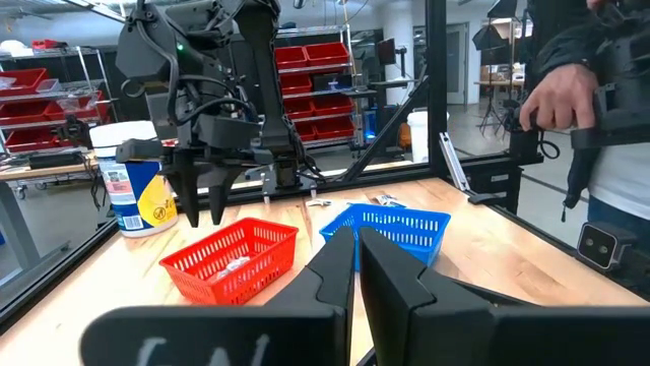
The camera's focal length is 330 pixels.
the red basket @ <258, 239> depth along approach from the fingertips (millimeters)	352
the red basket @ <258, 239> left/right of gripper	left
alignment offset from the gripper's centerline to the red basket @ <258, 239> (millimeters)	left by 119, down by 195
